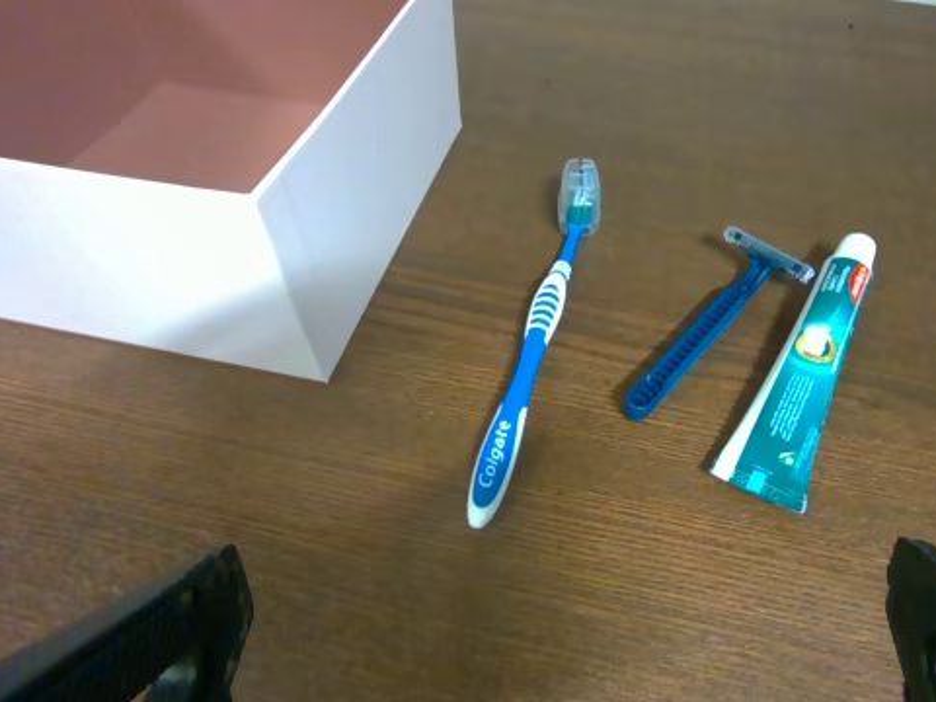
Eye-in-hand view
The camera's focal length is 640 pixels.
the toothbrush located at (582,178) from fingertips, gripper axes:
1 centimeter right, then 2 centimeters up, then 24 centimeters forward
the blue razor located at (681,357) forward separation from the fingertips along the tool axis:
17 centimeters
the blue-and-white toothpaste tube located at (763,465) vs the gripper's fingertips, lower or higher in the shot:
Higher
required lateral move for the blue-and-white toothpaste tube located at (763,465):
Right
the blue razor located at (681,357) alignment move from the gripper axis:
5 centimeters right, then 4 centimeters down
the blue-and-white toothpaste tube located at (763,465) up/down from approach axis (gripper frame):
6 centimeters down
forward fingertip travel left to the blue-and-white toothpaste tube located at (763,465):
12 centimeters
